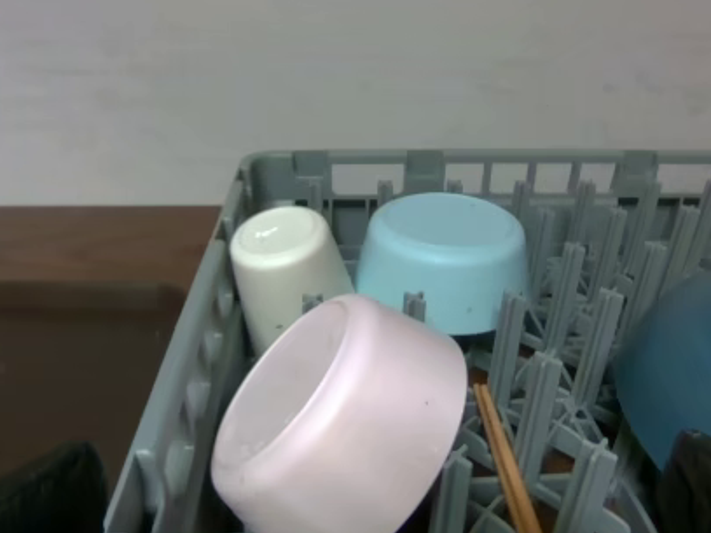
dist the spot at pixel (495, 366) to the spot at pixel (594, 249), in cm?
Around 20.7 cm
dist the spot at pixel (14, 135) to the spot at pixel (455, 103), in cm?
Around 44.7 cm
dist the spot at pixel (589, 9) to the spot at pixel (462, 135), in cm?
Around 16.4 cm
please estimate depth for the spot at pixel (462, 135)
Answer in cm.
Around 58.5 cm
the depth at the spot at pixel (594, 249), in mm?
Around 472 mm
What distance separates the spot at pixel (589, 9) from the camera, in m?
Around 0.529 m
